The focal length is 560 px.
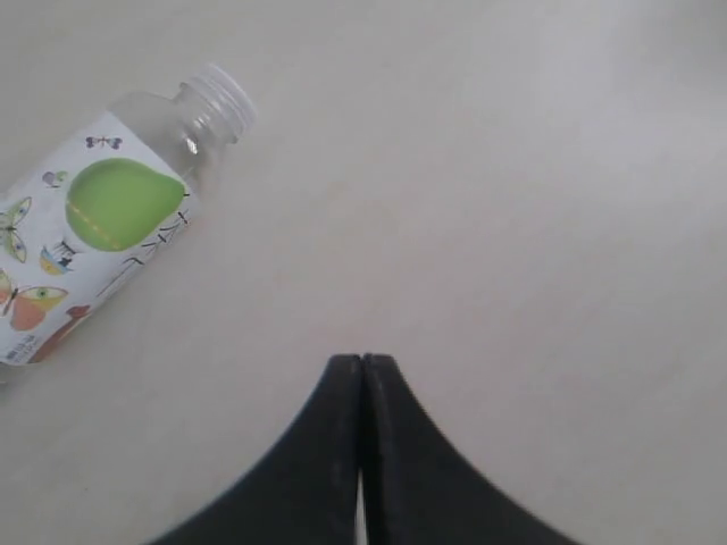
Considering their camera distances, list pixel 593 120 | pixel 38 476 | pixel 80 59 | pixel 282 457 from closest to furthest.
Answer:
1. pixel 282 457
2. pixel 38 476
3. pixel 80 59
4. pixel 593 120

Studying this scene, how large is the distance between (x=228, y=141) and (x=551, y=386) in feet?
0.773

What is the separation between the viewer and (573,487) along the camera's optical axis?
33.0 cm

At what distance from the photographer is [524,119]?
362 millimetres

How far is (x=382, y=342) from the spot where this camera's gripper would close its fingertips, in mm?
207

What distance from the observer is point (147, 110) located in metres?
0.272

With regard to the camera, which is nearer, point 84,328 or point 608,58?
point 84,328

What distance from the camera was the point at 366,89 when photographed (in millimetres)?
348

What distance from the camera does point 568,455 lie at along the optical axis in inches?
13.09

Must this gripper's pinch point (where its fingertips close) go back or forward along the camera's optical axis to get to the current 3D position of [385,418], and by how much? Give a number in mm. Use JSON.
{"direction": "back", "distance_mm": 30}

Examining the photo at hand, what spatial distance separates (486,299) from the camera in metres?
0.339

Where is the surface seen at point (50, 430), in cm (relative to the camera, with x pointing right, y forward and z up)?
(-16.0, 29.0, -9.4)

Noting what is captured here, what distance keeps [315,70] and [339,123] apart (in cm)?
3.6

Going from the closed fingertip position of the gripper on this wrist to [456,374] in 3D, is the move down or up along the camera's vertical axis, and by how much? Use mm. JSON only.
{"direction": "down", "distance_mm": 43}

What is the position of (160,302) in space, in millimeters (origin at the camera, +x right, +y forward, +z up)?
(-111, 308, -30)

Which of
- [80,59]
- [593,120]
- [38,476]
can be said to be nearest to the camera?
[38,476]

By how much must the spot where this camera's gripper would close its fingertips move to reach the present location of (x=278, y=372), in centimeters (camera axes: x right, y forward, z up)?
(-4.8, 19.3, -3.9)

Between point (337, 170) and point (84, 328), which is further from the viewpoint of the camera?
point (337, 170)

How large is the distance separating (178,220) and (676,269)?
0.306m

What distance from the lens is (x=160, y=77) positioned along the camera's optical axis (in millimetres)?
328

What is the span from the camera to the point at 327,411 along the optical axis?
9.1 centimetres

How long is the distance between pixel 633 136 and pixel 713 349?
0.145m

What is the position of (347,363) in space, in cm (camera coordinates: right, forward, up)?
(-0.3, 11.1, -2.3)

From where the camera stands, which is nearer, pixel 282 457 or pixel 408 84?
pixel 282 457

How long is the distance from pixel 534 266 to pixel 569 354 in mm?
57

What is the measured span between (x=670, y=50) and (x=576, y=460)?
27.9 cm

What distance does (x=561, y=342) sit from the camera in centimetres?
34.3
